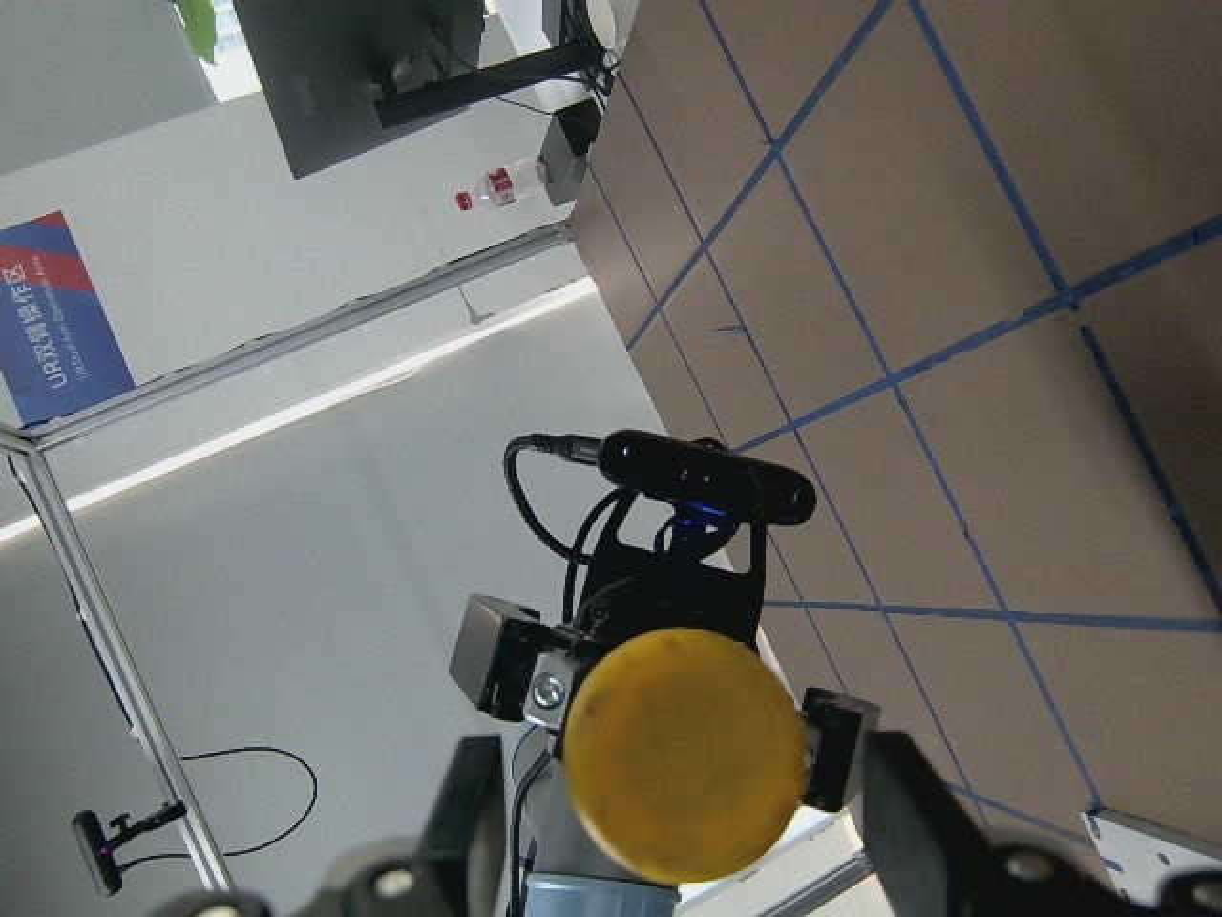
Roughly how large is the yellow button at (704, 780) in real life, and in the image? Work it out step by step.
Physical span ≈ 4.2 cm
Edge pixels: (603, 659), (763, 851)
Span in pixels = sqrt((763 - 603)^2 + (851 - 659)^2) = 250 px
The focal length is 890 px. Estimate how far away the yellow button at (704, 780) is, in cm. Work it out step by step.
Distance from the camera = focal length * physical span / span in pixels = 890 * 4.2 / 250 = 15.0 cm
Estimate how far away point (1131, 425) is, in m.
0.58
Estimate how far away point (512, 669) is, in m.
0.24
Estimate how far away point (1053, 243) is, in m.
0.57
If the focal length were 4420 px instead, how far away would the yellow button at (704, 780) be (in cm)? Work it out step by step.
Distance from the camera = focal length * physical span / span in pixels = 4420 * 4.2 / 250 = 74.3 cm
